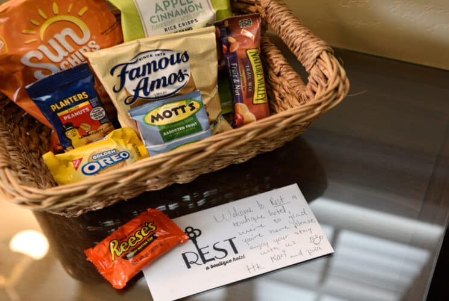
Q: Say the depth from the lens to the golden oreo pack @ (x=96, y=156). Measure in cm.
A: 70.1
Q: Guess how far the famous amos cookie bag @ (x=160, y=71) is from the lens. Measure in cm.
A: 72.5
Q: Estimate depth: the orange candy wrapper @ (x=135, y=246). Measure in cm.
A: 66.4
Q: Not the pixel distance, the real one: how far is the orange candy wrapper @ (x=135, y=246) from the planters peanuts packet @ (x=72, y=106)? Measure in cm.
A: 18.2
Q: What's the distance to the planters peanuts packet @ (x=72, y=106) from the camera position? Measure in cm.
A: 73.4
